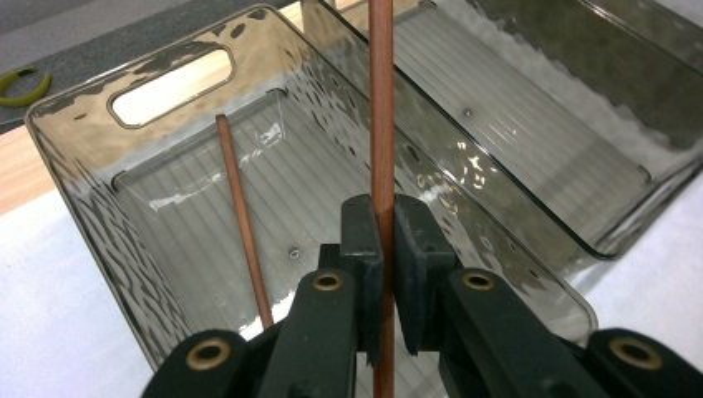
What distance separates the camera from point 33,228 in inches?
9.34

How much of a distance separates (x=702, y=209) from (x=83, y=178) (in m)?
0.419

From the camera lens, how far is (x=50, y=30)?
1.297 m

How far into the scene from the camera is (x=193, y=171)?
0.262 m

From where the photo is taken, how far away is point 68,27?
4.300ft

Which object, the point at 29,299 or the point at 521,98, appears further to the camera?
the point at 521,98

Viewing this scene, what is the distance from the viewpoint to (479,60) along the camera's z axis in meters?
0.324

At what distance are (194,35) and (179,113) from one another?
0.190 ft

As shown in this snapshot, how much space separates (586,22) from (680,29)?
5.8 cm

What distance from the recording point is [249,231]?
23.8 cm

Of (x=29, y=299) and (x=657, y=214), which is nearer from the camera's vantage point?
(x=657, y=214)

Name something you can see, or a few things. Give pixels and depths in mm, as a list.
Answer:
- thin round reddish-brown chopstick (382, 106): 89 mm

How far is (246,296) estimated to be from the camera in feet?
0.733

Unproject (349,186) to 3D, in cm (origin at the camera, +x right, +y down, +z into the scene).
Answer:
(-0.2, -0.9, 26.1)

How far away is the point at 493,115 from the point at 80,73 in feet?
4.694

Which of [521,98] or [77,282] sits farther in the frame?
[521,98]

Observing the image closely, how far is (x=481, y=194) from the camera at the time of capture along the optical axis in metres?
0.208

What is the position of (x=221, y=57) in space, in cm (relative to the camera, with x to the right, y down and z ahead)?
(-9.2, -10.1, 25.4)
